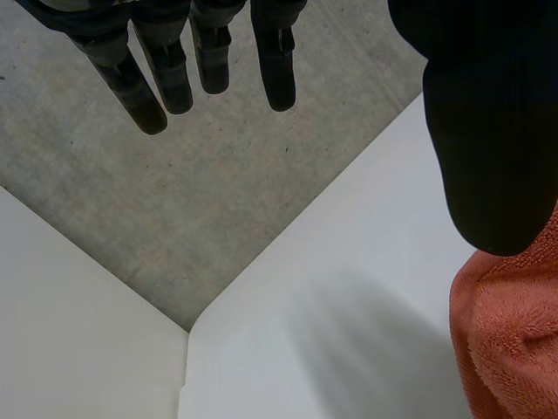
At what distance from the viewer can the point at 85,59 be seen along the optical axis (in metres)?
0.510

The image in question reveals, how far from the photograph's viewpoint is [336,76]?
59.2 centimetres

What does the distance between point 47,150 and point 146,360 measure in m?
0.352

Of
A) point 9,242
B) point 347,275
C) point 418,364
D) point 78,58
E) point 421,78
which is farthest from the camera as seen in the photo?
point 421,78

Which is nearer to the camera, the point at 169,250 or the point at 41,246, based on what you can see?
the point at 41,246

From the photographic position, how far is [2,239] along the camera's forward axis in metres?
0.430

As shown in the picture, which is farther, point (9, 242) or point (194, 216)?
point (194, 216)

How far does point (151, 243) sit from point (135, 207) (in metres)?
0.067

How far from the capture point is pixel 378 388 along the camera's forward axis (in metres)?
0.241

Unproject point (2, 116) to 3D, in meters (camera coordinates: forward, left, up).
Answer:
(0.503, 0.412, 0.142)

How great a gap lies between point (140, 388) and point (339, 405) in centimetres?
28.0

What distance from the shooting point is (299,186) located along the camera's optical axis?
617 millimetres

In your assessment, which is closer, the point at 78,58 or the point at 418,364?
the point at 418,364

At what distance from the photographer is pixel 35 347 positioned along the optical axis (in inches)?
13.87

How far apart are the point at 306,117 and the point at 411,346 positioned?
17.24 inches

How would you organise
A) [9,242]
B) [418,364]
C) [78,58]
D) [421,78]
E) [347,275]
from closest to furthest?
[418,364], [347,275], [9,242], [78,58], [421,78]

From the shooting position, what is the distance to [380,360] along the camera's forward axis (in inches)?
10.20

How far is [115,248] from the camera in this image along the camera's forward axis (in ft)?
1.893

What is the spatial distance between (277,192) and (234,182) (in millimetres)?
79

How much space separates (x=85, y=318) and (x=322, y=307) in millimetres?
308

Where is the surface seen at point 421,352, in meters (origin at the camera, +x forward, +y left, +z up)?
(0.240, -0.100, -0.099)

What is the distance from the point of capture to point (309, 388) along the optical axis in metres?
0.290

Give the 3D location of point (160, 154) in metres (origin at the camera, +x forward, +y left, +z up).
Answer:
(0.561, 0.195, 0.094)
